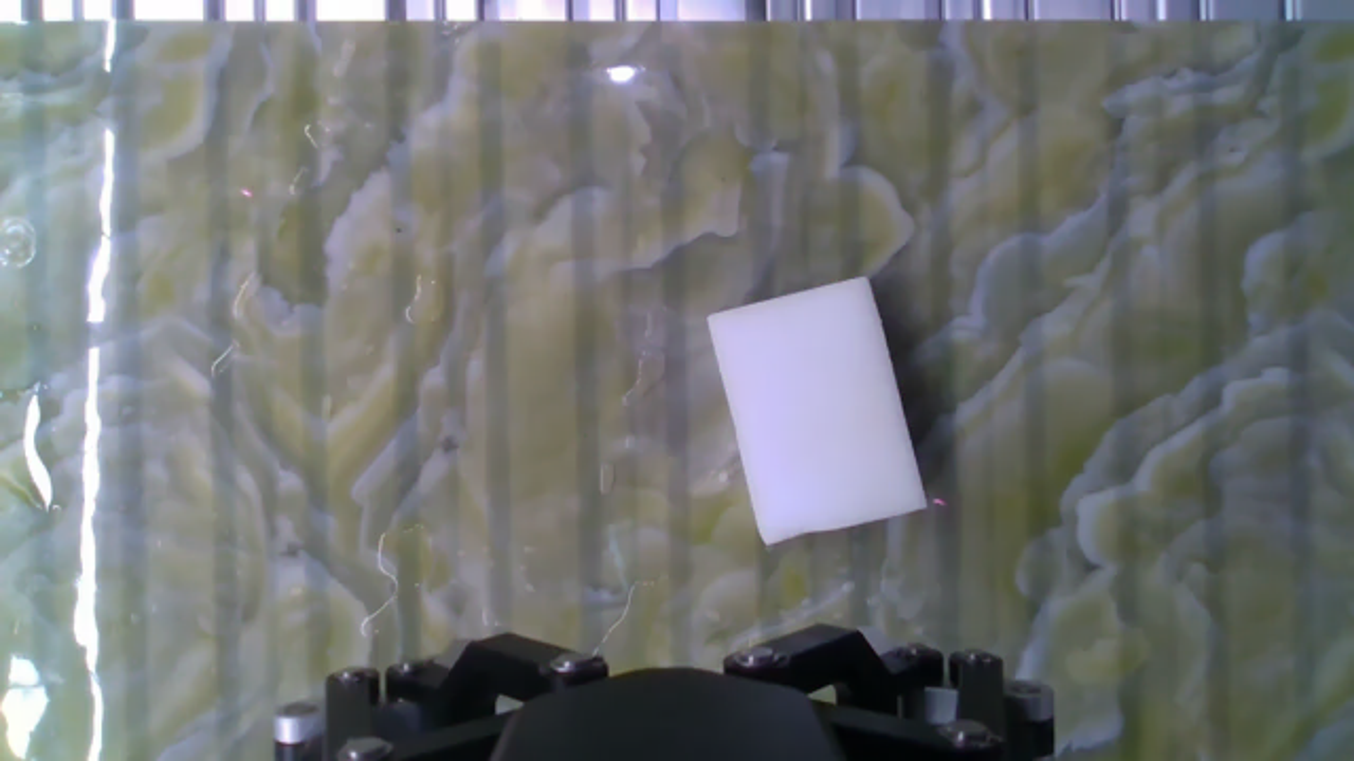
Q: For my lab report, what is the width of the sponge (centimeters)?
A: 6.7
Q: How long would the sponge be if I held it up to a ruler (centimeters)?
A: 9.5
